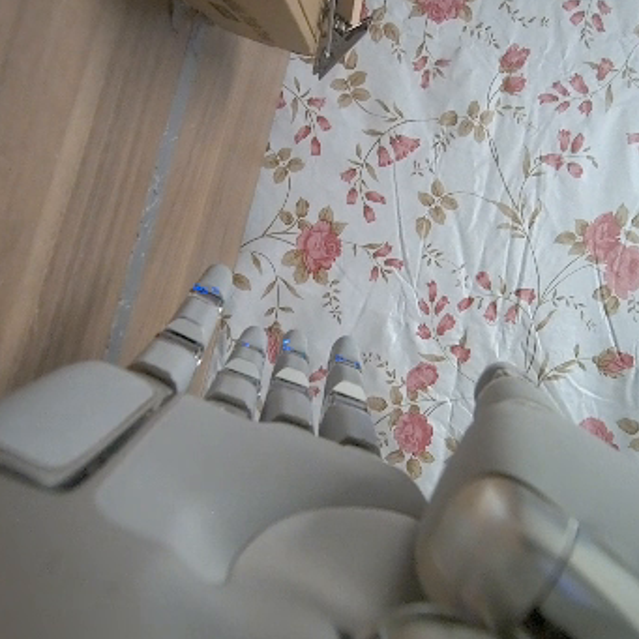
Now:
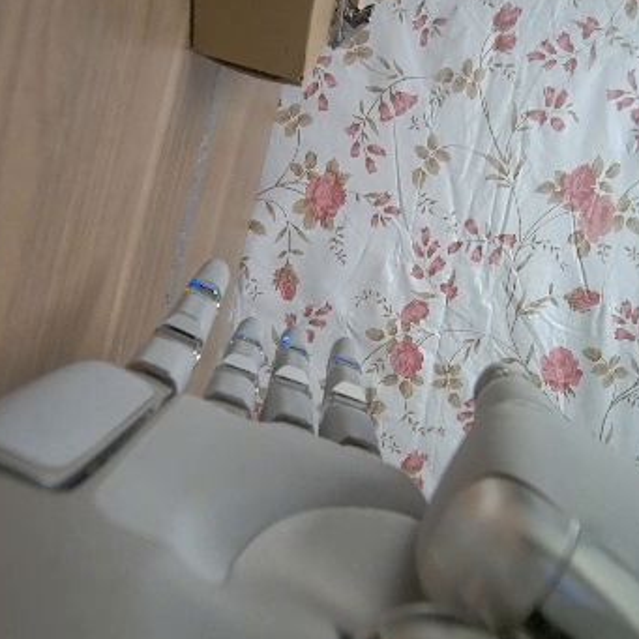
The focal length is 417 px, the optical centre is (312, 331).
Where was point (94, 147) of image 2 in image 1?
out of view
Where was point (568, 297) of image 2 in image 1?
[597, 359]
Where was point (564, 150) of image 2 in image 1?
[584, 197]
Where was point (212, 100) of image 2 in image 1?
[169, 132]
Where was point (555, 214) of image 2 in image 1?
[578, 267]
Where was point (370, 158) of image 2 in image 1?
[368, 205]
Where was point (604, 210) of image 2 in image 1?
[632, 263]
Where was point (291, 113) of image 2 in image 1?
[280, 158]
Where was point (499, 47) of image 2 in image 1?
[507, 89]
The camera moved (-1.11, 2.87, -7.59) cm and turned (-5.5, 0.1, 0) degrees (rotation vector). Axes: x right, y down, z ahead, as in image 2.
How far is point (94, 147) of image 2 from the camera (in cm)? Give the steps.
Match in image 1: out of view, so can't triangulate
Estimated depth ≈ 17.4 cm
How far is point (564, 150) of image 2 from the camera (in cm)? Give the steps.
Match in image 1: (584, 197)
Lens distortion: small, but non-square pixels can throw off triangulation
Estimated depth ≈ 59.1 cm
